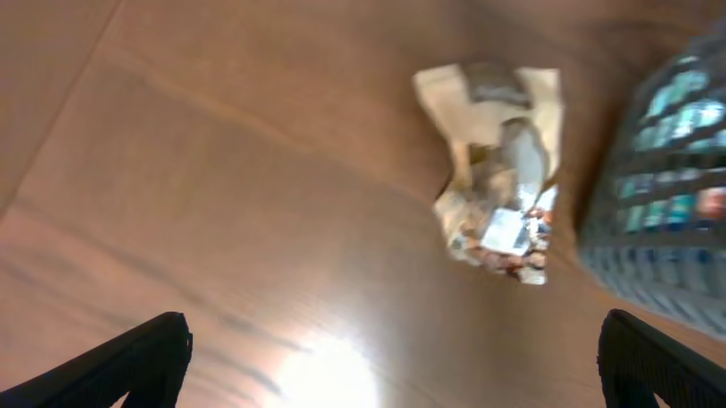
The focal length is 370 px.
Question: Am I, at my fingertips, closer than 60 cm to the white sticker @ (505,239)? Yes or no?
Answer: yes

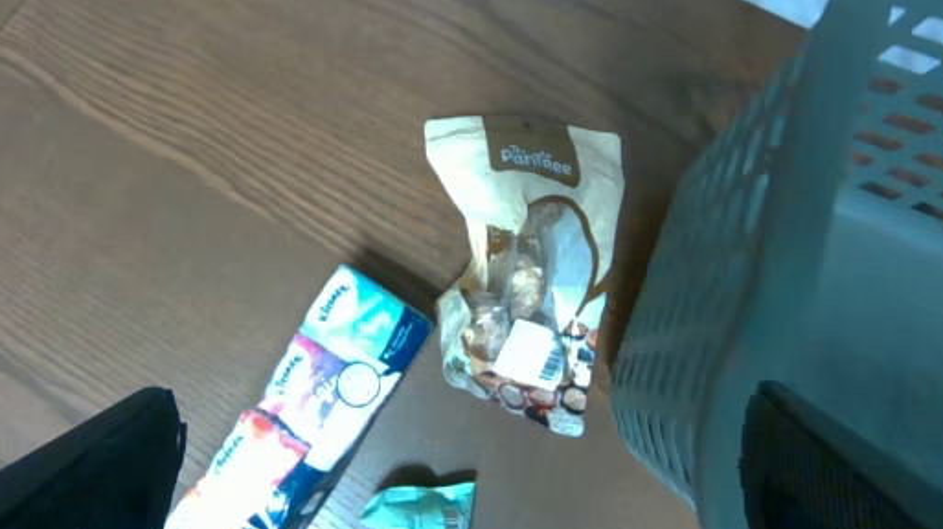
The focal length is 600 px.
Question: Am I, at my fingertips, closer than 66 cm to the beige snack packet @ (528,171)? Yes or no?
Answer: yes

